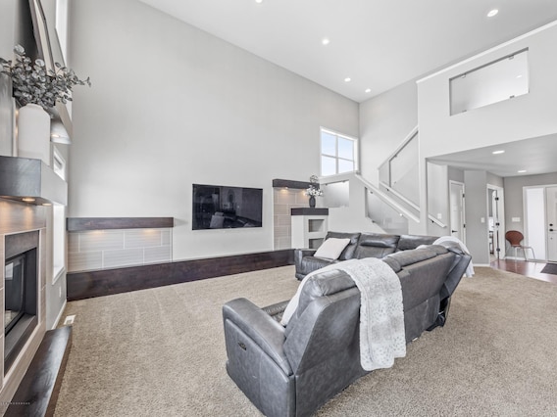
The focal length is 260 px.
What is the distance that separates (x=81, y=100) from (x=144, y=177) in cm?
147

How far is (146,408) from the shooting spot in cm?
169

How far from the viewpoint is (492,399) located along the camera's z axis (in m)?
1.68

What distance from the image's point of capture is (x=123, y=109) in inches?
181

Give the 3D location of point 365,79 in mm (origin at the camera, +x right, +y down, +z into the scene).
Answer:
(2526, -3734, 7496)

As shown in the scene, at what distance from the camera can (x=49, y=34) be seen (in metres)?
2.57

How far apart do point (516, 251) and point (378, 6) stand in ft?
23.3

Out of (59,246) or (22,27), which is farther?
(59,246)

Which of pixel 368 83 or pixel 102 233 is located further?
pixel 368 83

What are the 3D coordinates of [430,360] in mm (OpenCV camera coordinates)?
(1264, 1259, 2123)

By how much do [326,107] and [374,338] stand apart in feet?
24.6

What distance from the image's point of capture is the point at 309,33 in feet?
18.5

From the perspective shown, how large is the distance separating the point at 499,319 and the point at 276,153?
5258 mm

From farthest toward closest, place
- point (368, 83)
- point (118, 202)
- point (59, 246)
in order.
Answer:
point (368, 83) → point (118, 202) → point (59, 246)

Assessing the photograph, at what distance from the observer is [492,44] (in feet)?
19.0

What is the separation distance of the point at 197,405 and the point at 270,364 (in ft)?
2.21

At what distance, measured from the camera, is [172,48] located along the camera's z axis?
5166 mm

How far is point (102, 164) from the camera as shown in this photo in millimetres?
4379

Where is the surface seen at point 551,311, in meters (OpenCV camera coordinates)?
(3.38, 1.28, 3.13)

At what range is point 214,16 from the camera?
5183 millimetres

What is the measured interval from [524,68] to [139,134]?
21.2ft

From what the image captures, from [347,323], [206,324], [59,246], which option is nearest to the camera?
[347,323]

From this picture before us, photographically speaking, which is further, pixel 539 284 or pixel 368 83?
pixel 368 83
